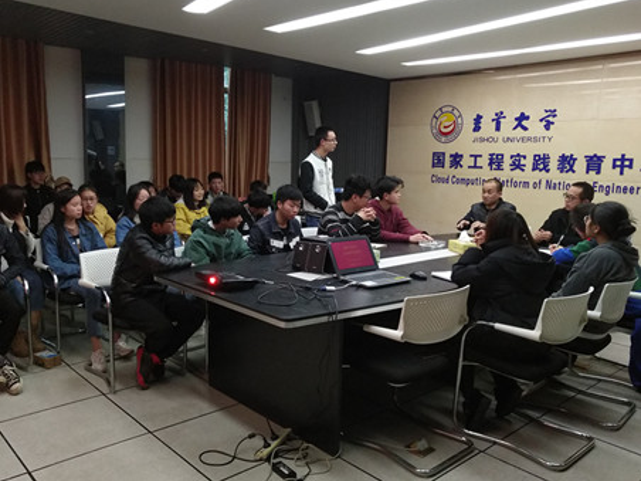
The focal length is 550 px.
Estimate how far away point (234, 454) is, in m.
2.701
